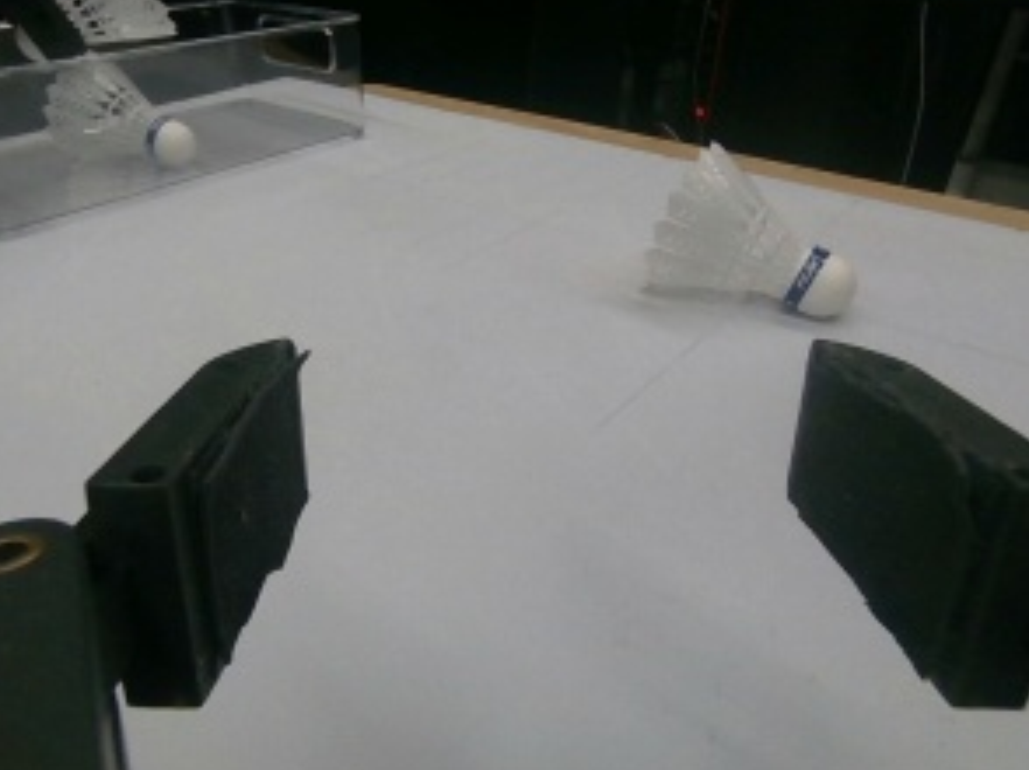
In the real world, how long is the white shuttlecock at 106,120?
0.062 metres
What's the z-distance of the box from the camera?
0.442 metres
What's the minimum gripper opening that fits around the white shuttlecock at 106,120?
0.041 metres
